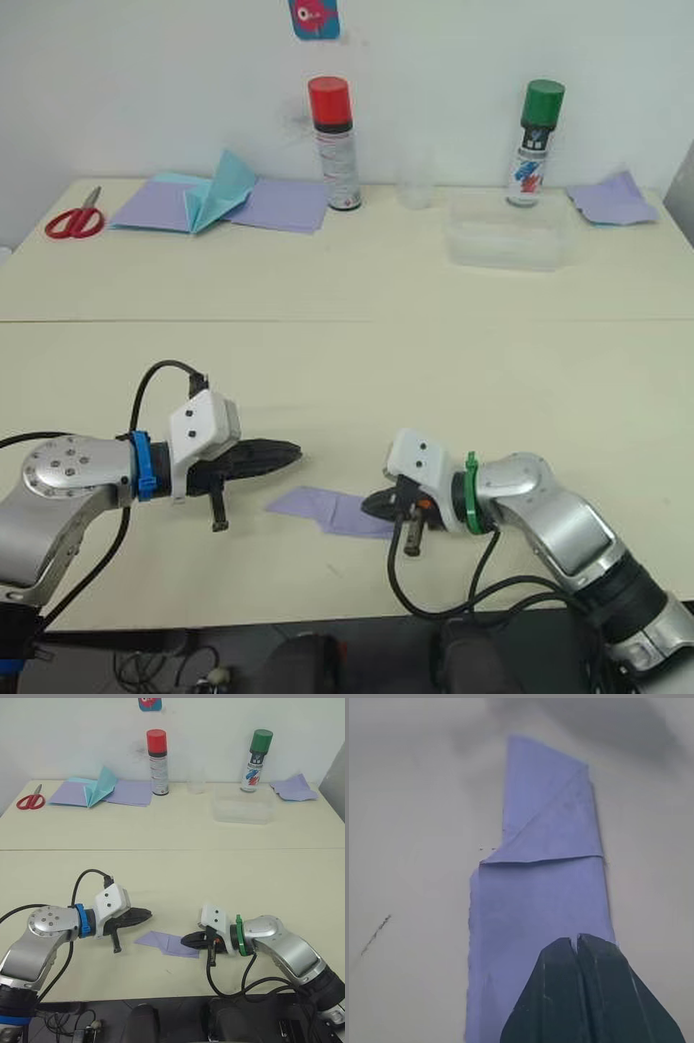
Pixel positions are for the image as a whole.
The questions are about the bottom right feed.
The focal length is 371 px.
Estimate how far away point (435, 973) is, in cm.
10.6
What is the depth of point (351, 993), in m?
0.108
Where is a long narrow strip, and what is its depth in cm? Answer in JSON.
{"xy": [540, 901], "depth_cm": 11.2}
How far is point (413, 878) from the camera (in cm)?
12.6
